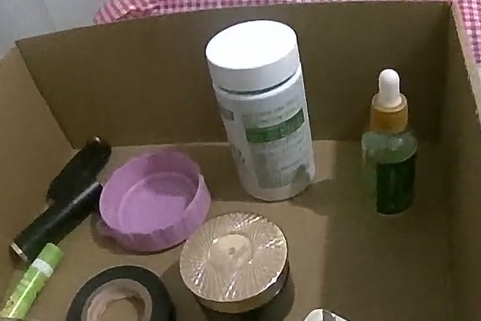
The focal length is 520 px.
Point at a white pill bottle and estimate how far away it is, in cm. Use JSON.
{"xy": [261, 107], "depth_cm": 28.0}
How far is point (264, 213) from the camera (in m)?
0.332
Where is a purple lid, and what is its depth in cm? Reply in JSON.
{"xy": [153, 201], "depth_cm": 33.8}
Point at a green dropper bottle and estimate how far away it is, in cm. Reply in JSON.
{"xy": [390, 152], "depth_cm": 28.2}
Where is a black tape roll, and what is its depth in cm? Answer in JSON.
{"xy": [122, 309], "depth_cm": 29.0}
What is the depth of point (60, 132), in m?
0.373
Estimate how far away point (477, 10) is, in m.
0.411
